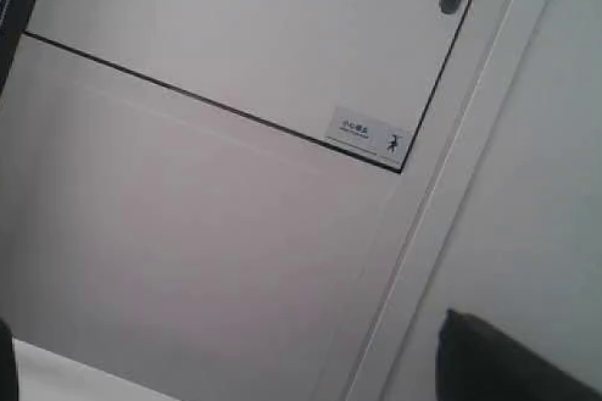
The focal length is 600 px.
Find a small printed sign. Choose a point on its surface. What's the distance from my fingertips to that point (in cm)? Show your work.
Where the fingertips would meet: at (226, 357), depth ≈ 12.0 cm
Small printed sign: at (371, 138), depth ≈ 99.9 cm
Forward = object depth − fingertip depth = 99.9 − 12.0 = 87.9 cm
Right of the fingertips ≈ 25.2 cm
Down from the fingertips ≈ -13.0 cm
Distance = √(forward² + right² + down²) = √(87.9² + 25.2² + (-13.0)²) = 92.4 cm
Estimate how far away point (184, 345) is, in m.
1.04
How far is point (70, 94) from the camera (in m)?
1.03
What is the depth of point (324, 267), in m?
1.01
